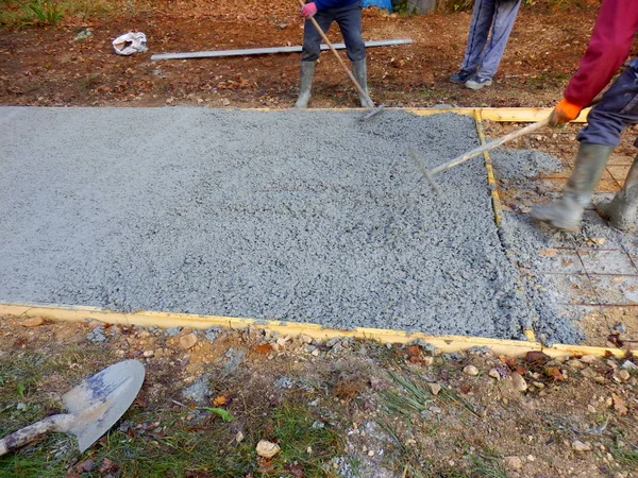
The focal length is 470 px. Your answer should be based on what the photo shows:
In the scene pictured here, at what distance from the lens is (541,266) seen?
7.32ft

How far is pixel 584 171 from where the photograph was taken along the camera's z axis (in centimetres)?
217

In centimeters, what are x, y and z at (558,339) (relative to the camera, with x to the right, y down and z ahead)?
(96, 40, 188)

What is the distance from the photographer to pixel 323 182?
105 inches

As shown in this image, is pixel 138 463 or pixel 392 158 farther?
pixel 392 158

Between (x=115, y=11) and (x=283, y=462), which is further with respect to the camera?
(x=115, y=11)

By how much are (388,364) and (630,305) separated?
111cm

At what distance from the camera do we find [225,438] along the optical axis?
1.61m

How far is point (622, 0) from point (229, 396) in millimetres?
2069

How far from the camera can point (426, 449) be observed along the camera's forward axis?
154cm

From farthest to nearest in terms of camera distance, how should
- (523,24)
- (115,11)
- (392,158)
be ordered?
(115,11) > (523,24) > (392,158)

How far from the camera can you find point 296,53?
502 centimetres

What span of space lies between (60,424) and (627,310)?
2270 mm

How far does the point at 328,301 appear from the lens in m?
2.04

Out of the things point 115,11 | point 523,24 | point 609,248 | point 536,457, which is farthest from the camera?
point 115,11

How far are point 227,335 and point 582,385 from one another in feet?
4.49

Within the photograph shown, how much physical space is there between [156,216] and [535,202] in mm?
2070

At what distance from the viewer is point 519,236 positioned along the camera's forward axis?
2.36 meters

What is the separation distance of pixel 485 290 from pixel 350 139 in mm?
1416

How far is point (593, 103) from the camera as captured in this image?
214 cm

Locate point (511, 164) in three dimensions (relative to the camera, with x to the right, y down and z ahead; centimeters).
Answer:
(117, -46, 288)

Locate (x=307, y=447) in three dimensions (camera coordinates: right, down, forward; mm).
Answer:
(-37, 689, 1560)

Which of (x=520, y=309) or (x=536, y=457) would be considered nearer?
(x=536, y=457)
